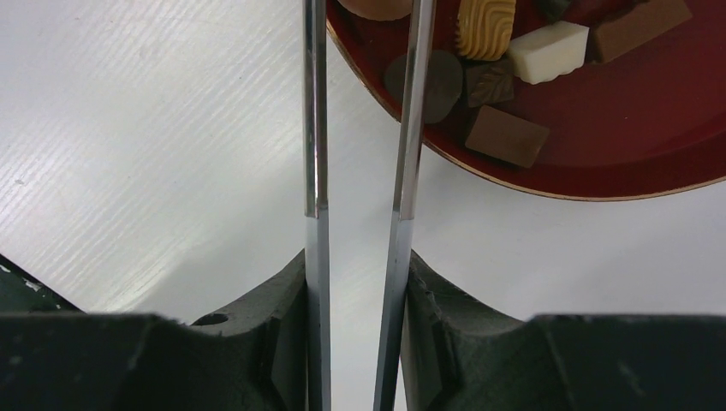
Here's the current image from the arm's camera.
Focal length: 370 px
Reading the photo row by row from the bottom, which of the brown block near (505, 137) or the white block near (545, 53) would you reach first?
[A] the brown block [B] the white block
Answer: A
If you swept your eyes down from the top edge of the picture, which of the white block near (545, 53) or the brown block near (505, 137) would you come to first?
[A] the brown block [B] the white block
Answer: B
